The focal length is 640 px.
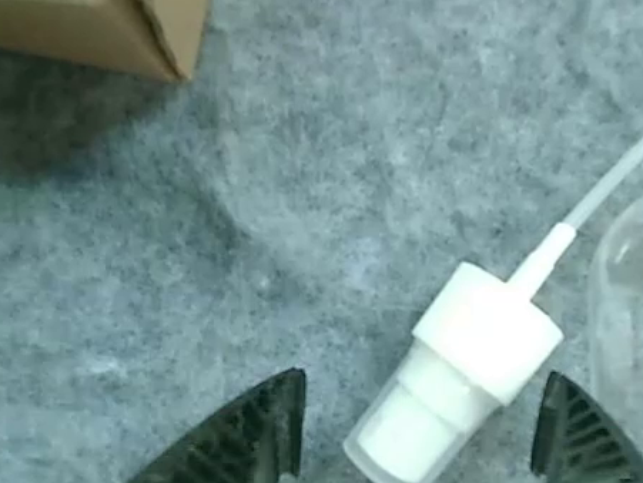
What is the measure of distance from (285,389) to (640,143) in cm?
8.5

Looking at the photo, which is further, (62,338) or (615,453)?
(62,338)

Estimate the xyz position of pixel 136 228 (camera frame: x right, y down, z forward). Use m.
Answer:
(-0.035, -0.002, 0.126)

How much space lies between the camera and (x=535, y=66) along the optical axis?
0.129 metres

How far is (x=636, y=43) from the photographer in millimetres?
130

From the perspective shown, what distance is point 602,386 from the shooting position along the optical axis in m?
0.121

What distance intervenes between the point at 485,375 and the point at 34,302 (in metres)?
0.084

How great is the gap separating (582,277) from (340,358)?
1.97 inches

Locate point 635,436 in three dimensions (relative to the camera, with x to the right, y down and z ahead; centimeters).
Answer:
(6.0, 3.8, 12.0)

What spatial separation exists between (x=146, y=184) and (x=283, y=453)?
0.058m

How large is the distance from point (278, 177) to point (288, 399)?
44 mm

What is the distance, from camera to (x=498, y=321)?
105mm

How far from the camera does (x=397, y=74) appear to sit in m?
0.129

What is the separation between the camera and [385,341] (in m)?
0.122

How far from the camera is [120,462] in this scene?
0.121 meters

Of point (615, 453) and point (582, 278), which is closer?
point (615, 453)

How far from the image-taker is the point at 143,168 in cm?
12.8

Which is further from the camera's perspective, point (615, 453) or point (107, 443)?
point (107, 443)

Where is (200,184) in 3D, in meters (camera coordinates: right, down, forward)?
(-0.023, -0.011, 0.127)

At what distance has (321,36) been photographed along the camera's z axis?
0.131 m

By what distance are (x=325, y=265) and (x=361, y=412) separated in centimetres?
2.9
